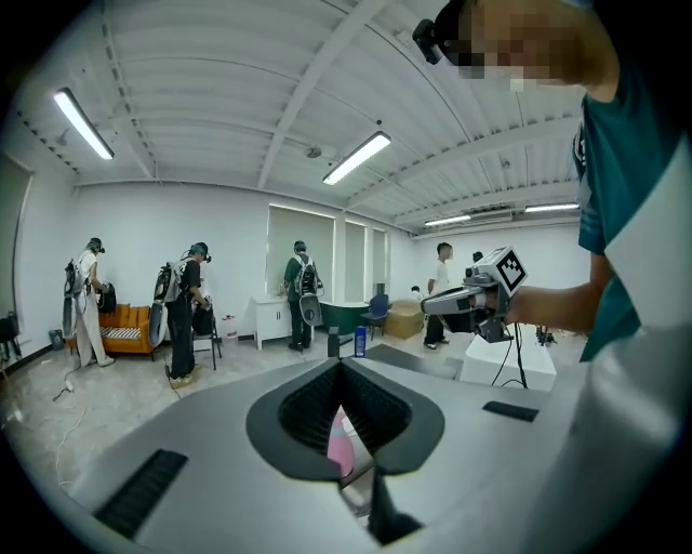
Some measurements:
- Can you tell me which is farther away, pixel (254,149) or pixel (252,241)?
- pixel (252,241)
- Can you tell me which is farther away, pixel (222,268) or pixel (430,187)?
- pixel (430,187)
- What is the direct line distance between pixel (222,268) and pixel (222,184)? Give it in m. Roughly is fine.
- 1.5m
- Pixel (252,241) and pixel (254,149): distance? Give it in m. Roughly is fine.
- 1.6m
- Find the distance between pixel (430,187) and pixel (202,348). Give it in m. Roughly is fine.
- 5.0m
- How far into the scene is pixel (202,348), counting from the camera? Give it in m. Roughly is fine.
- 2.0m
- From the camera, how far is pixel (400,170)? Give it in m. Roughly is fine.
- 2.4m
